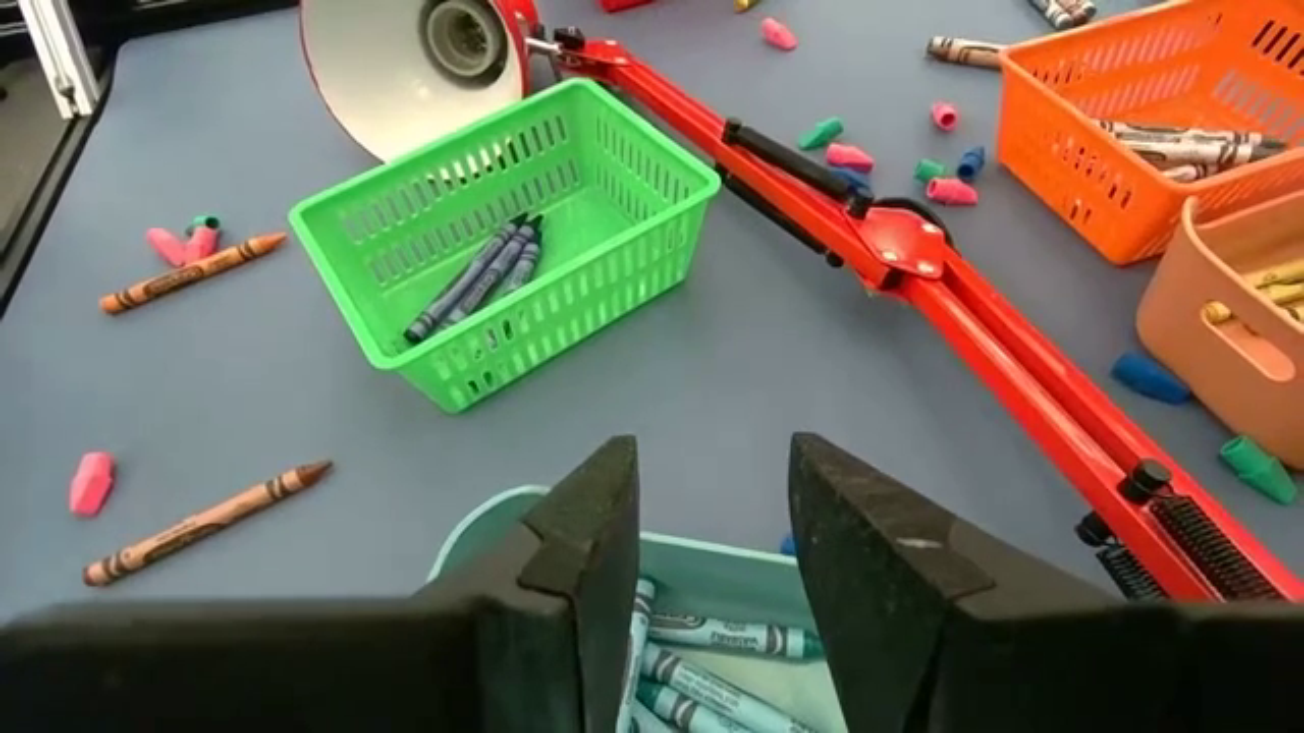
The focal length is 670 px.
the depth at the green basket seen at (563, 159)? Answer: About 0.339 m.
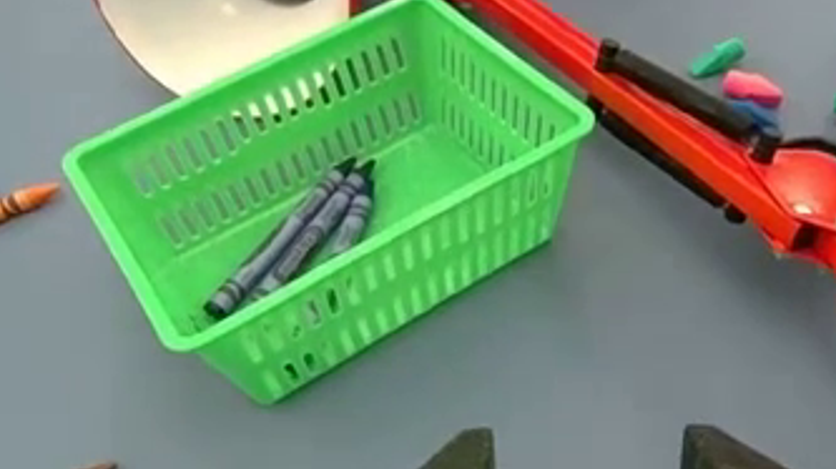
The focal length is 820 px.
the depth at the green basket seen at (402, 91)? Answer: About 0.340 m.
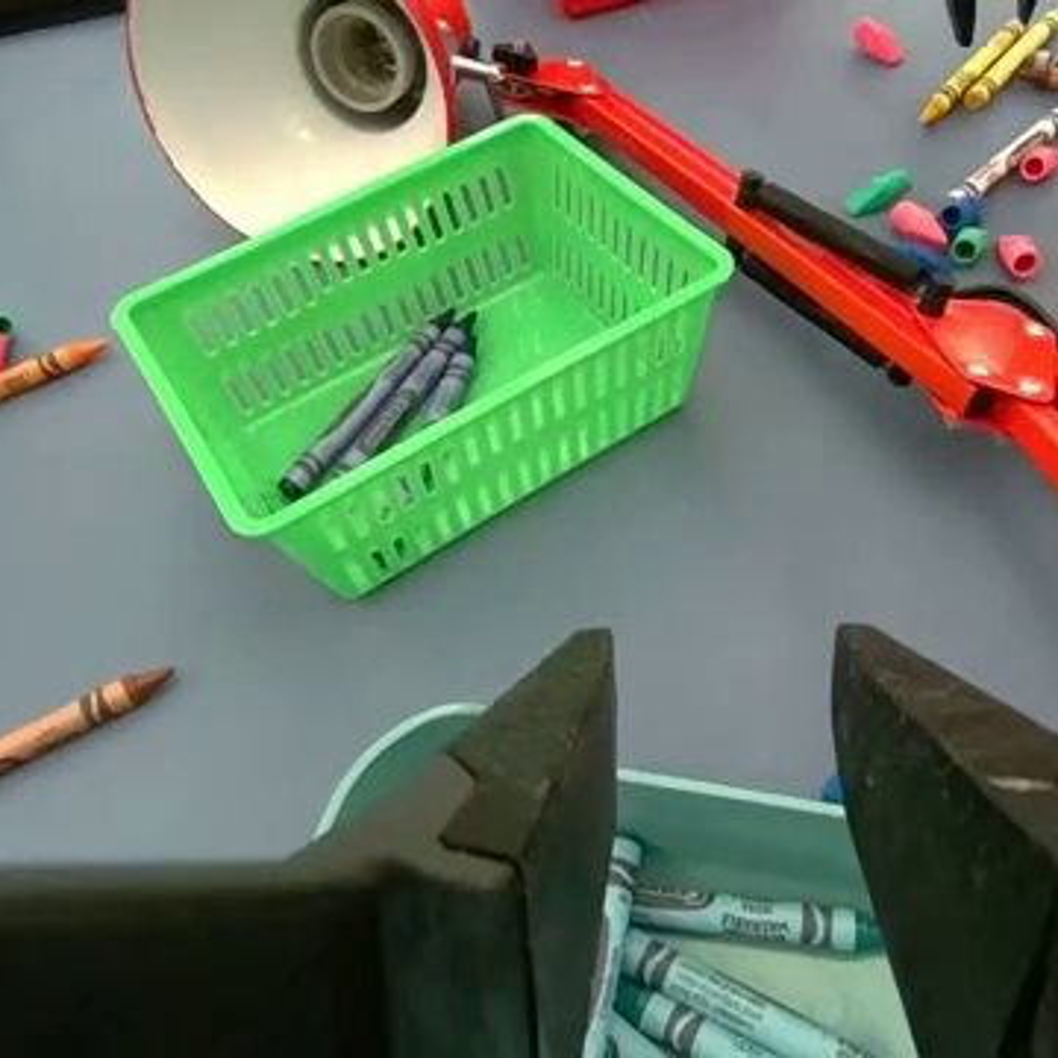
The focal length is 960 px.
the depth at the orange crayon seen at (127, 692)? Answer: About 0.260 m.
